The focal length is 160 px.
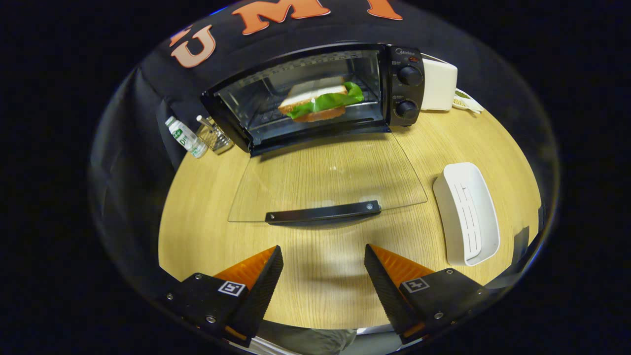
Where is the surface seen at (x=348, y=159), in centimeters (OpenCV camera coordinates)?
(4.7, -4.5, 25.6)

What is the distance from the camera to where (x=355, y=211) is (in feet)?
0.50

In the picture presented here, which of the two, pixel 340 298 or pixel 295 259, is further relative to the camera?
pixel 295 259

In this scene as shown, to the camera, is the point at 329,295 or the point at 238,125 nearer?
the point at 329,295

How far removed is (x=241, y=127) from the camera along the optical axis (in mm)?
244

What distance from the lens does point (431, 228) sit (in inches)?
6.36

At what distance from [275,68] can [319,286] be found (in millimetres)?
322

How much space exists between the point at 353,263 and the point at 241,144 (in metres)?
0.28

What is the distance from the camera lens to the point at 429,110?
0.29 metres

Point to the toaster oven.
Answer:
(315,93)

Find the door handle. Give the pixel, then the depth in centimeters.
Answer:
(322, 212), 15.9 centimeters

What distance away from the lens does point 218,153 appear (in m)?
0.37

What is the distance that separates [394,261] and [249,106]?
1.158 feet

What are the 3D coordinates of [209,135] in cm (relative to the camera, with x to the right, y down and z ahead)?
(-34.4, -17.3, 39.8)

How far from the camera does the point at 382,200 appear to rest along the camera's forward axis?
201 millimetres

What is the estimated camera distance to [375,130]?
0.24 m

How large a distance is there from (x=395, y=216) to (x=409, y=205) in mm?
28

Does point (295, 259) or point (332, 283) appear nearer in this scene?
point (332, 283)

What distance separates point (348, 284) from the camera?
0.15m
